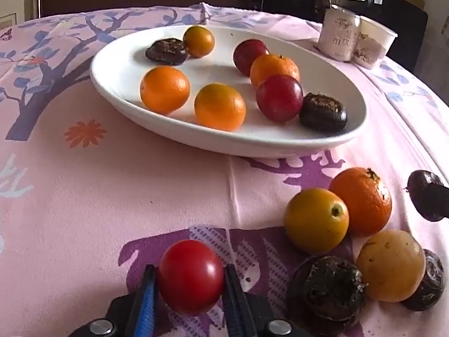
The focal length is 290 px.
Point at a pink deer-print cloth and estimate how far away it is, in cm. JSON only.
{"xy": [16, 202], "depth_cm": 16.0}
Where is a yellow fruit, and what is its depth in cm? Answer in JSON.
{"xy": [315, 219], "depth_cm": 13.4}
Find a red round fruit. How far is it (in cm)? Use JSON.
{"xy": [188, 274], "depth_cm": 10.7}
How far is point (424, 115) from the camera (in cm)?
29.9
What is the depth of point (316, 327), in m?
0.11
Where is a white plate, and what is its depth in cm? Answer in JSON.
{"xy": [119, 66], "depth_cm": 24.9}
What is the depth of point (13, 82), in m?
0.26
